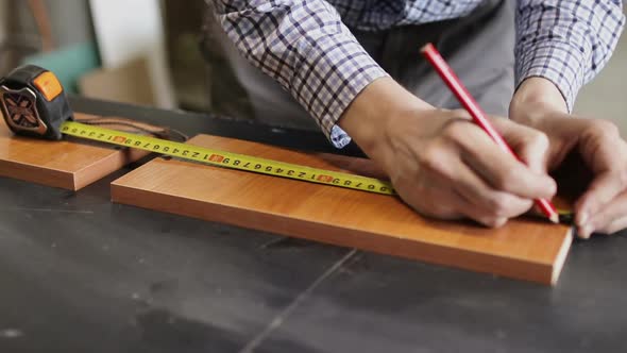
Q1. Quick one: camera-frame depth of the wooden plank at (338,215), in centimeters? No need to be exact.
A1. The camera is 86 cm from the wooden plank at (338,215).

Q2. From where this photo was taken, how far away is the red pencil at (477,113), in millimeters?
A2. Approximately 828 mm.

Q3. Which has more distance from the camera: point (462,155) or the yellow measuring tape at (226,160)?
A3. It's the yellow measuring tape at (226,160).

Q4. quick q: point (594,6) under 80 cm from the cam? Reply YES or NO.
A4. NO

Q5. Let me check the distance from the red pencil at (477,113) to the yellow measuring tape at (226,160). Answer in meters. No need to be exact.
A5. Estimated: 0.26 m.

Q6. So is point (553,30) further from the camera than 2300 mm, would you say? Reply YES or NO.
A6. NO

